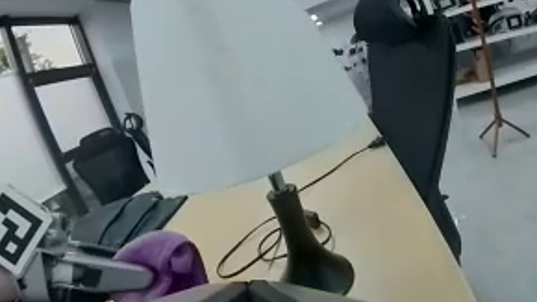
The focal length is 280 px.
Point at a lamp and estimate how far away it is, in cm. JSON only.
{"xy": [237, 78], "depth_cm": 18.2}
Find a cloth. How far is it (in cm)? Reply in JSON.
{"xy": [162, 269], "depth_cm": 26.9}
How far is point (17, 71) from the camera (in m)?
2.210
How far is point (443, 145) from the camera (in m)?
0.492
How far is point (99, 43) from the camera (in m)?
2.923
